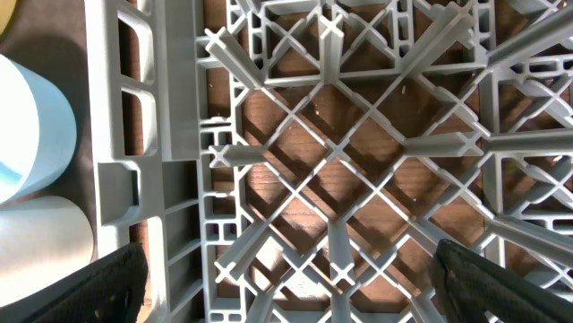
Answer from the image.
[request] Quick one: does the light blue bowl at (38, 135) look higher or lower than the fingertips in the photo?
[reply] higher
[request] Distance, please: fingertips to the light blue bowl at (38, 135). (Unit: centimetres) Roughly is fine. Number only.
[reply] 20
